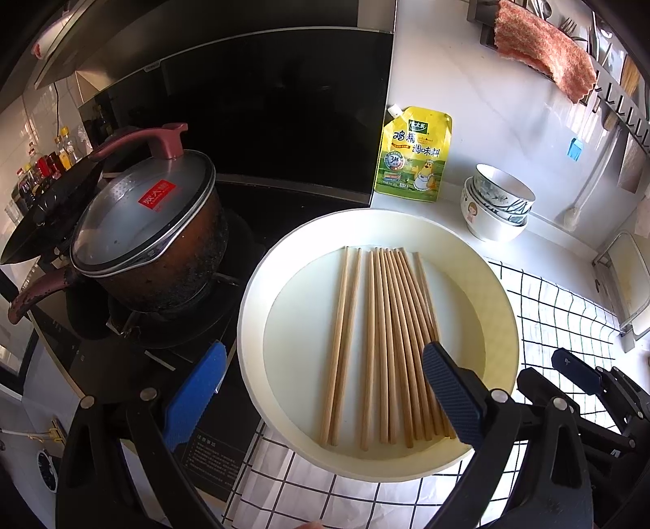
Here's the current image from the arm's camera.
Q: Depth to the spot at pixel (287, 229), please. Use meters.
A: 0.38 m
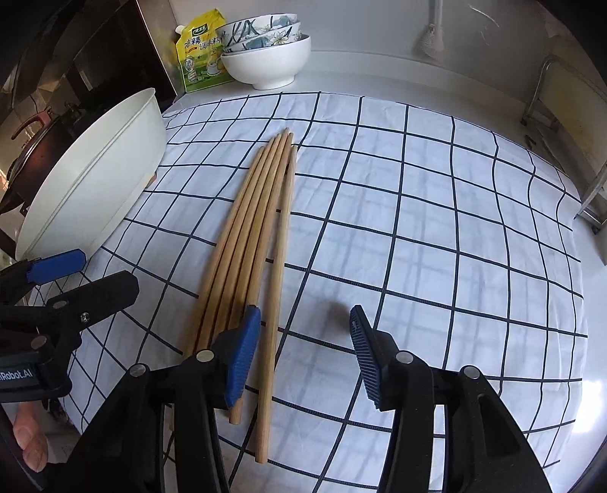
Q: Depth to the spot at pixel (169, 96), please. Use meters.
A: 0.34 m
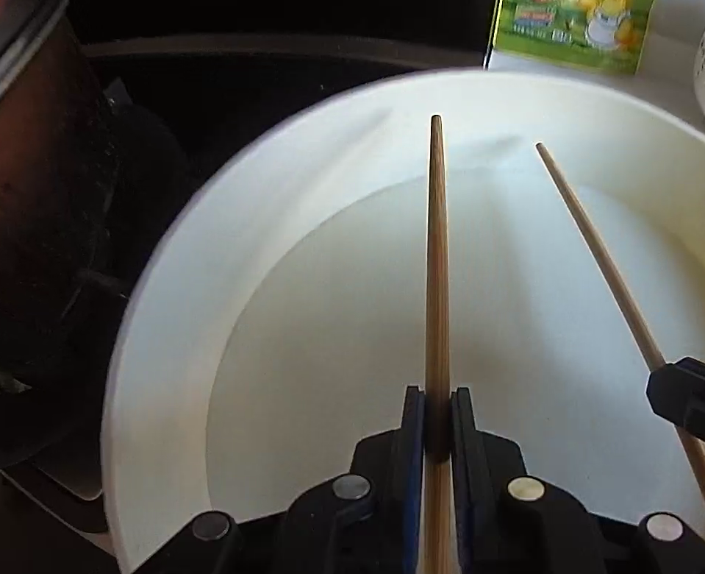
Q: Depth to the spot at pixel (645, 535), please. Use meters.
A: 0.06 m
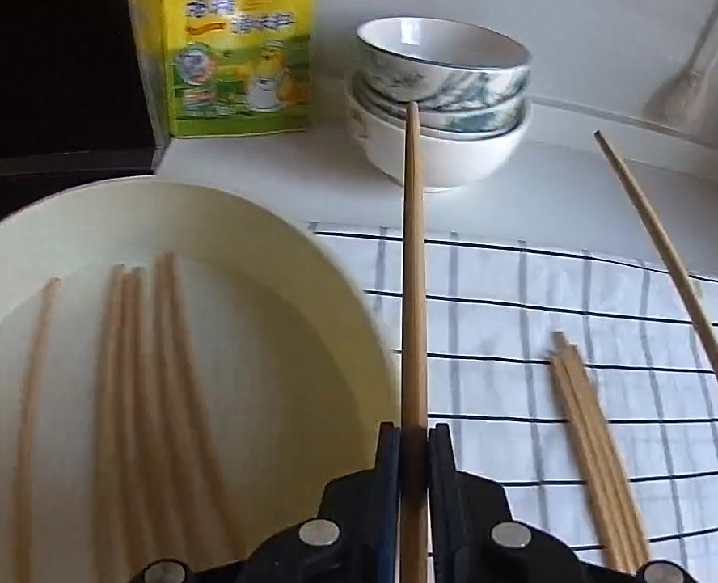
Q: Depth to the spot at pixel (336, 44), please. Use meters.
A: 0.38 m
